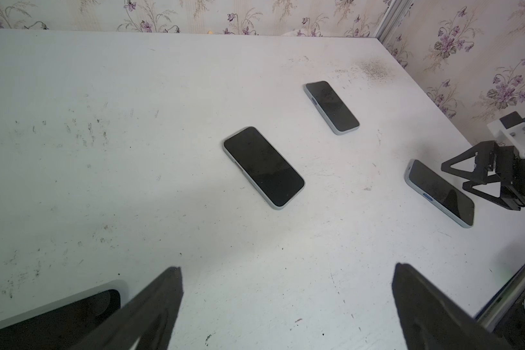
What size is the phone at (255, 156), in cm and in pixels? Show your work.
Actual span ≈ 14.9 cm
Edge pixels: (235, 133), (292, 198)
Span in pixels = √((292 − 235)² + (198 − 133)²) = 86 px
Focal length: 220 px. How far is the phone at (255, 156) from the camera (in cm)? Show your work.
Distance from the camera = focal length × actual span ÷ span in pixels = 220 × 14.9 ÷ 86 = 38.1 cm
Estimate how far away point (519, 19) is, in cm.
54.0
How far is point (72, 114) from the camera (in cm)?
33.9
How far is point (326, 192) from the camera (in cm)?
39.0
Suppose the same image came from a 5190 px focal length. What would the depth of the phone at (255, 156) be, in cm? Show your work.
Distance from the camera = focal length × actual span ÷ span in pixels = 5190 × 14.9 ÷ 86 = 899.2 cm
